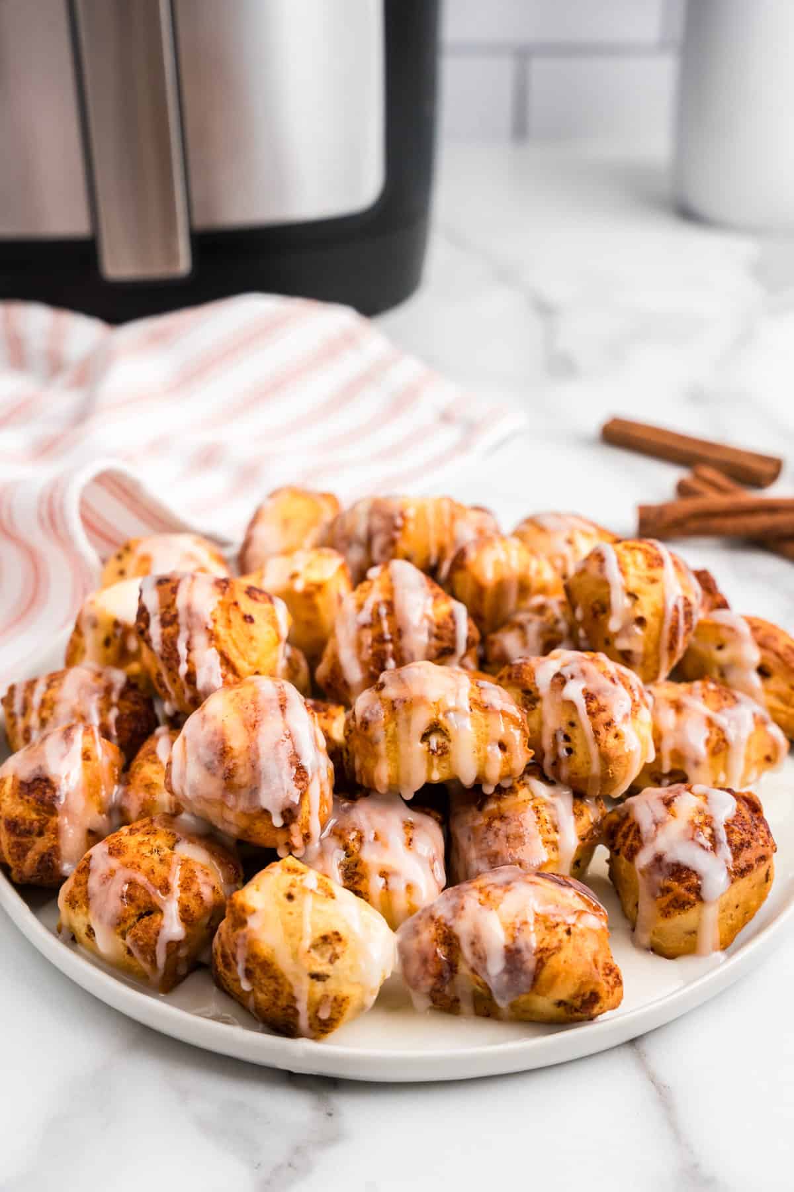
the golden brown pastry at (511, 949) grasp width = 3.5 cm
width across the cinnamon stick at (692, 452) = 1.1 cm
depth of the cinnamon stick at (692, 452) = 73.4 cm
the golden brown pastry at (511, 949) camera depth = 45.5 cm
